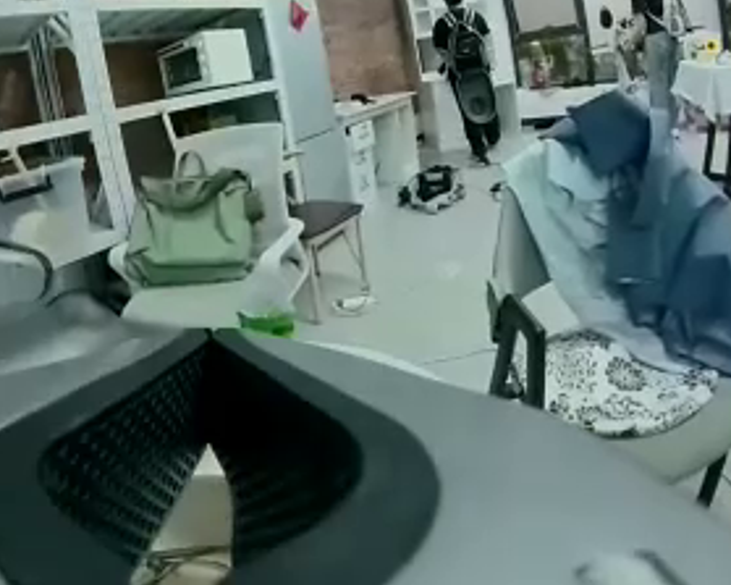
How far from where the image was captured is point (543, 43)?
3943 mm

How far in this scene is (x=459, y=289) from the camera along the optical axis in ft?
6.01

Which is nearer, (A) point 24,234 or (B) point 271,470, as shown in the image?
(B) point 271,470

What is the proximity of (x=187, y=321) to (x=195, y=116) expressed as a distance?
1.16 metres

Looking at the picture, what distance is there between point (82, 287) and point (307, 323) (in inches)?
42.17

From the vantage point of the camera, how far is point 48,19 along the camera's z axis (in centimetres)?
79.7

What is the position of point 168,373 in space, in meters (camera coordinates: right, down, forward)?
(-0.042, 0.020, 0.085)

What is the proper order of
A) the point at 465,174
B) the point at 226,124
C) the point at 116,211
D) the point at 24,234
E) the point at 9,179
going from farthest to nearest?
1. the point at 465,174
2. the point at 226,124
3. the point at 116,211
4. the point at 24,234
5. the point at 9,179

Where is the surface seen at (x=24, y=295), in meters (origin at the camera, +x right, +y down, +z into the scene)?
(-0.144, 0.013, 0.137)

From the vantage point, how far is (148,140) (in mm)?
1661

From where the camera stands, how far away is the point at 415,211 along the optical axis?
2629mm

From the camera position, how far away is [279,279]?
999 mm

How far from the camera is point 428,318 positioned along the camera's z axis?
167.3 centimetres

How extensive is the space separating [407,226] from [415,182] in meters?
0.51

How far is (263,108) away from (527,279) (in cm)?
147.0

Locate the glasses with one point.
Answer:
(168, 570)

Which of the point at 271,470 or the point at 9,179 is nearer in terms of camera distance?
the point at 271,470

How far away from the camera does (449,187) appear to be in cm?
266.7
